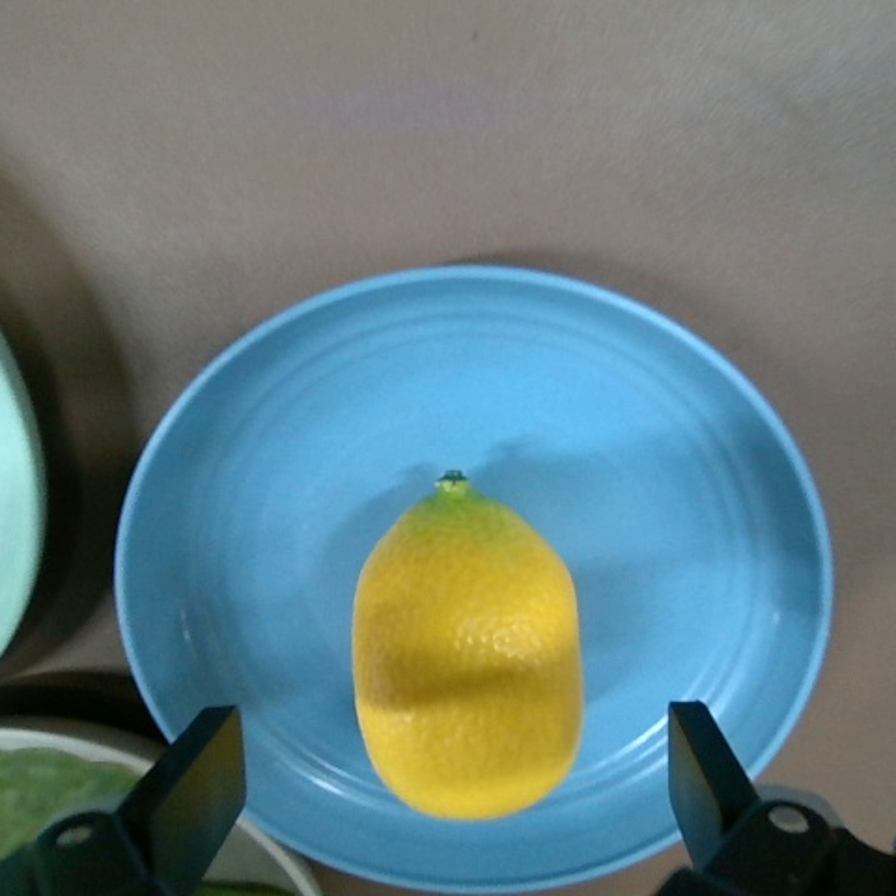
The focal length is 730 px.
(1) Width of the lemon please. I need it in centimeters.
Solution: 5.6
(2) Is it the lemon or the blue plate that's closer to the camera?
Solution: lemon
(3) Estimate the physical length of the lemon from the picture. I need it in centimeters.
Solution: 8.8
